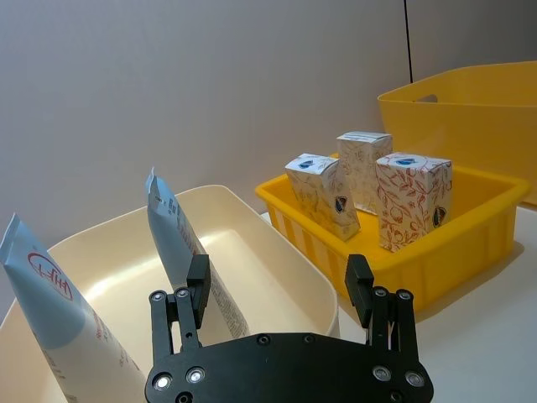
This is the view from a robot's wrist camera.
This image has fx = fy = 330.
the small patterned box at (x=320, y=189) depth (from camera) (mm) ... 355
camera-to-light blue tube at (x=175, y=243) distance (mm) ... 208
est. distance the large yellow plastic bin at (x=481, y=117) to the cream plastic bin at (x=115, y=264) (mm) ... 494
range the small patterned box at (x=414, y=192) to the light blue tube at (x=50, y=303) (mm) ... 286
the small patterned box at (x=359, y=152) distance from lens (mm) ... 408
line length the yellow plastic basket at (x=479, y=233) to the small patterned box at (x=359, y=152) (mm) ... 174
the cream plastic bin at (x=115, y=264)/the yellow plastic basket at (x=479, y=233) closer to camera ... yellow plastic basket
